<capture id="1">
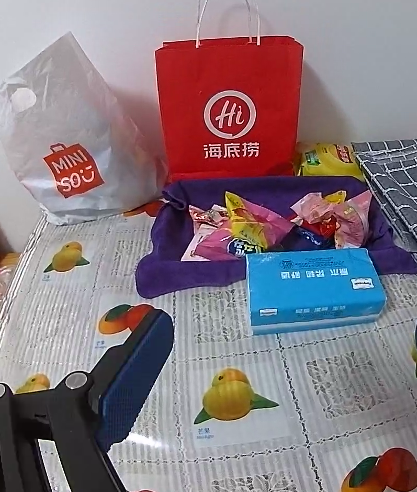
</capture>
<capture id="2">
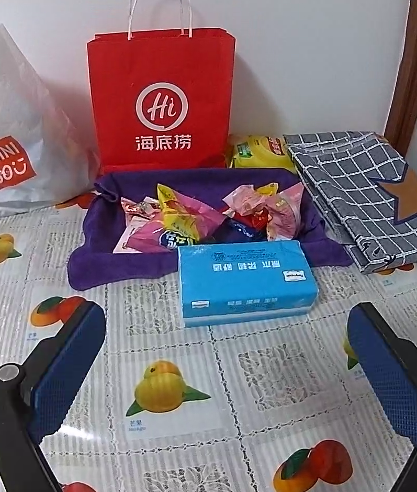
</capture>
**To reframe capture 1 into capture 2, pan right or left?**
Right

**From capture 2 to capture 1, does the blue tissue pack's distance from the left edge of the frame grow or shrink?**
Grow

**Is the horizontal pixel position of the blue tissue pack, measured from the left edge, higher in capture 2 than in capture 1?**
No

